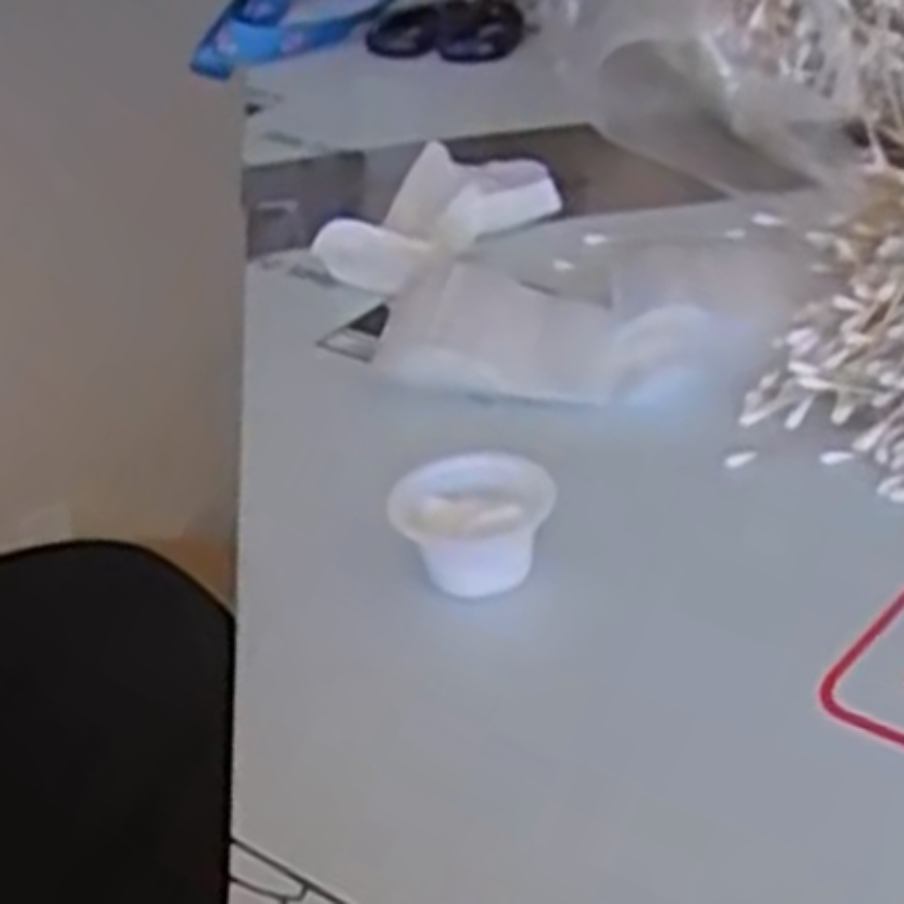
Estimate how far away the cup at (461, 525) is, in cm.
55.5
